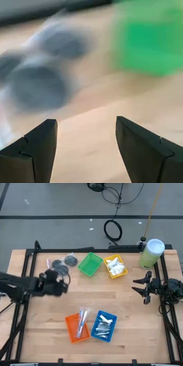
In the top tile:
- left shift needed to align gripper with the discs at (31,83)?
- yes
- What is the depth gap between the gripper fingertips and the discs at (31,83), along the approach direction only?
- about 0.173 meters
